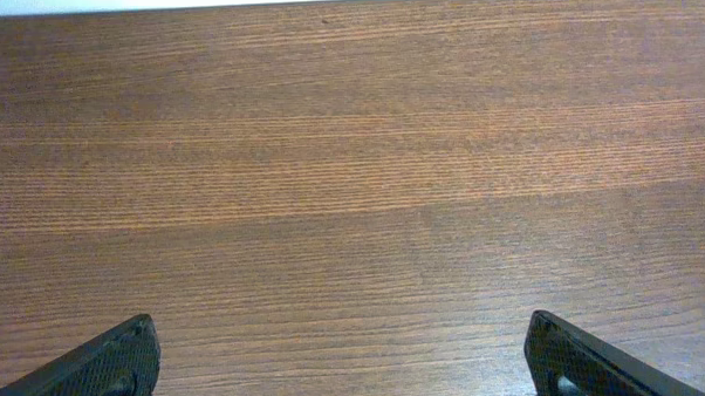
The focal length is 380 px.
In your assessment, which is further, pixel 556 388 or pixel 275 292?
pixel 275 292

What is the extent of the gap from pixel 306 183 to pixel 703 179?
28.7 cm

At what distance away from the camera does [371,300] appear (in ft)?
0.82

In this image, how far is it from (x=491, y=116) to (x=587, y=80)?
79mm

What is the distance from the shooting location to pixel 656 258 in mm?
270

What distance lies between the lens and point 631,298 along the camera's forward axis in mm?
266

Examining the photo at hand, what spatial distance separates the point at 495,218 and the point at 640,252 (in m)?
0.11

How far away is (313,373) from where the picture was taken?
24.3 centimetres

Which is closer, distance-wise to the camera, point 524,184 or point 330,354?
point 330,354

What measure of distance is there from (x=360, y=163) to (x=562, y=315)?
6.82 inches

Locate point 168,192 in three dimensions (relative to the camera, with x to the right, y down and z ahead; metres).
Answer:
(-0.121, -0.003, 0.246)

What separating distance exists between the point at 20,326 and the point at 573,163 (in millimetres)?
381

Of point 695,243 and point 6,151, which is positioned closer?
point 6,151

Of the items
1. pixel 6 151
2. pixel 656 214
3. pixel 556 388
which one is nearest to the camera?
pixel 556 388

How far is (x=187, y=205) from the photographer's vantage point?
0.25 m

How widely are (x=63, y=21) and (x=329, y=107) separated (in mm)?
189

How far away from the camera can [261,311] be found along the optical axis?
9.61 inches

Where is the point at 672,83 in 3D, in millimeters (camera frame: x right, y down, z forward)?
(237, -85, 284)

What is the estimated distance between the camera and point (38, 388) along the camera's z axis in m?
0.06

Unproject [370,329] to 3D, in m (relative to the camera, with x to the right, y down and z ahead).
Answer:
(0.012, 0.086, 0.249)

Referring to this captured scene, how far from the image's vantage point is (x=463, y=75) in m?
0.27

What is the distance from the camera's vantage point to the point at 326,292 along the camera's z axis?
24.9 centimetres

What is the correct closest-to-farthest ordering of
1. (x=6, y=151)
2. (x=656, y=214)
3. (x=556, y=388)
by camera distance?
(x=556, y=388) → (x=6, y=151) → (x=656, y=214)
